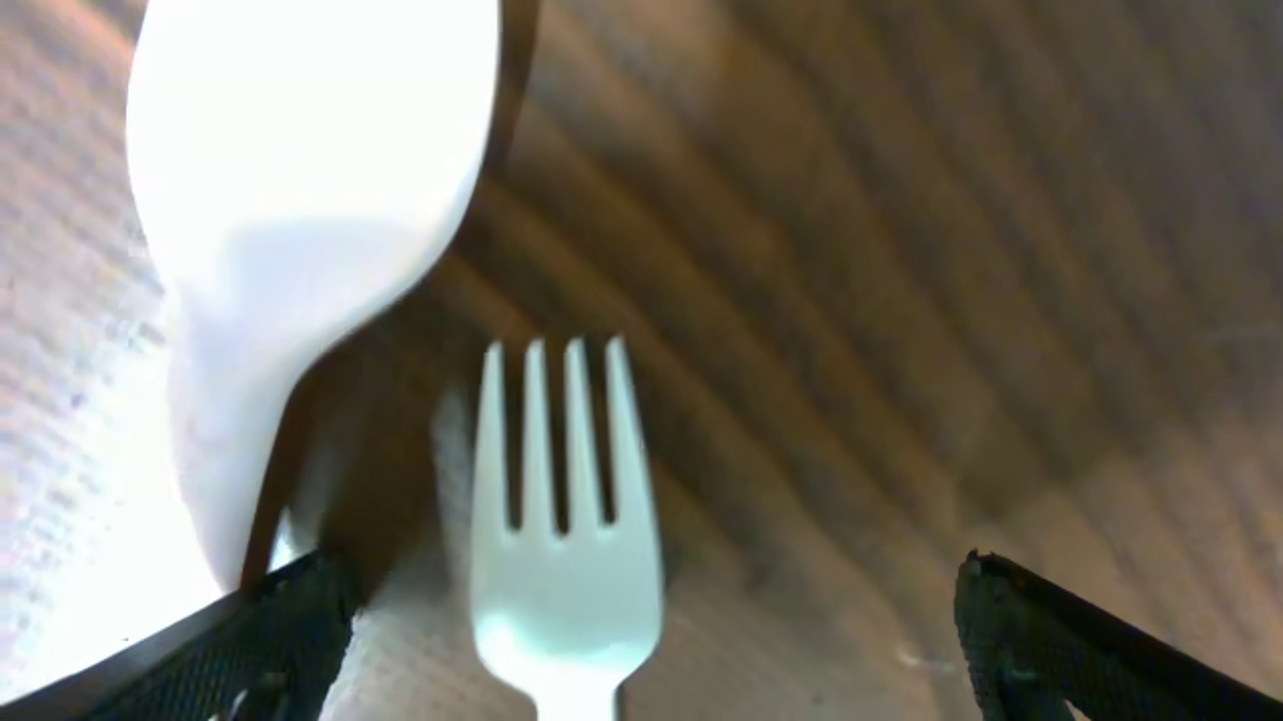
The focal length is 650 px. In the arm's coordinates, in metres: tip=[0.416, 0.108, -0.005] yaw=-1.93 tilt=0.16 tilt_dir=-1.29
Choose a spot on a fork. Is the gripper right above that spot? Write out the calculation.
Fork: at (568, 587)
Spot straight below the gripper: (640, 592)
Gap right in the image ≈ -0.010 m
Gap up in the image ≈ 0.005 m
Image right, in the arm's axes = (cos(yaw), sin(yaw)) = (cos(-1.93), sin(-1.93)) = (-0.352, -0.936)
Image up, in the arm's axes = (-sin(yaw), cos(yaw)) = (0.936, -0.352)
Move = gap right · image right + gap up · image up = -0.010 · (-0.352, -0.936) + 0.005 · (0.936, -0.352) = (0.008, 0.008) m
Target = tip + move = (0.416, 0.108) + (0.008, 0.008) = (0.424, 0.116) m
Length of the move = √(0.008² + 0.008²) = 0.011 m
Lined up (within 0.02 m)? 0.011 < 0.02, so yes
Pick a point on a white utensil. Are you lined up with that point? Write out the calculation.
White utensil: at (309, 113)
Spot straight below the gripper: (640, 592)
Gap right in the image ≈ -0.035 m
Gap up in the image ≈ 0.066 m
Image right, in the arm's axes = (cos(yaw), sin(yaw)) = (cos(-1.93), sin(-1.93)) = (-0.352, -0.936)
Image up, in the arm's axes = (-sin(yaw), cos(yaw)) = (0.936, -0.352)
Move = gap right · image right + gap up · image up = -0.035 · (-0.352, -0.936) + 0.066 · (0.936, -0.352) = (0.074, 0.010) m
Target = tip + move = (0.416, 0.108) + (0.074, 0.010) = (0.490, 0.118) m
Length of the move = √(0.074² + 0.010²) = 0.075 m
Lined up (within 0.02 m)? 0.075 ≥ 0.02, so no
